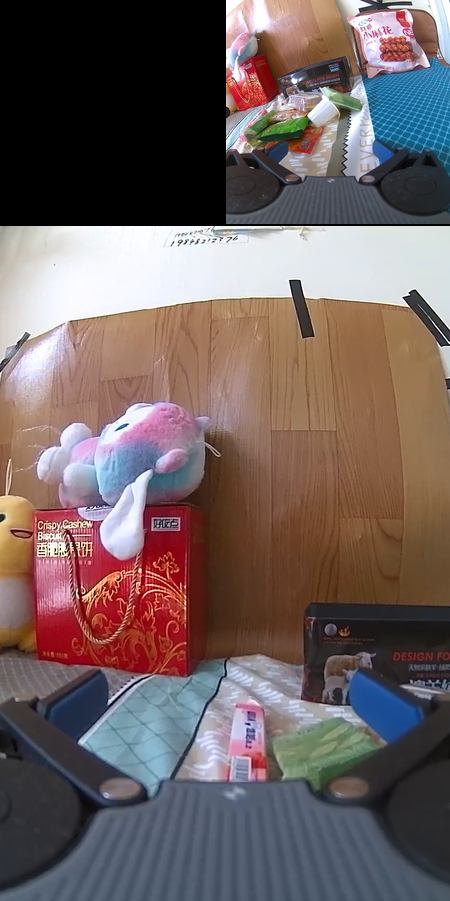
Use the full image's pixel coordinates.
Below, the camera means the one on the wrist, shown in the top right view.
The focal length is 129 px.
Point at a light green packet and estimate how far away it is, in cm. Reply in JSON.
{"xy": [343, 101], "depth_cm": 20.5}
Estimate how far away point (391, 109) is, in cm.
19.2
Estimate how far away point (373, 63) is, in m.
0.346
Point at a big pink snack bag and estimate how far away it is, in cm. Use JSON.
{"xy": [388, 41], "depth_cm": 29.7}
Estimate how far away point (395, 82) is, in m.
0.265
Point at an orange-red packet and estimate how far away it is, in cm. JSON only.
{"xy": [309, 140], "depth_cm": 17.9}
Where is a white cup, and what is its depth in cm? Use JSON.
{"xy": [323, 113], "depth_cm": 20.7}
